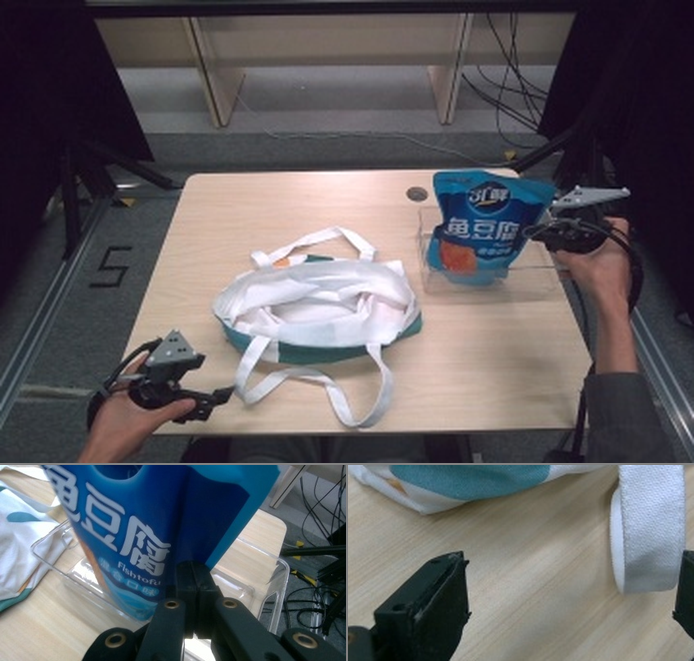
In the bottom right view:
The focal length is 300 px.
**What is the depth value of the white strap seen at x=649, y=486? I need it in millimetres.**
About 102 millimetres.

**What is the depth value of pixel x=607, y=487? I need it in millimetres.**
About 186 millimetres.

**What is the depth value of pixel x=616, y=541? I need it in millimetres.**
About 166 millimetres.

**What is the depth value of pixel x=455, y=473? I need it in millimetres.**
About 143 millimetres.

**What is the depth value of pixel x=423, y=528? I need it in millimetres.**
About 180 millimetres.

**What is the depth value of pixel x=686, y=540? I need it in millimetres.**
About 172 millimetres.

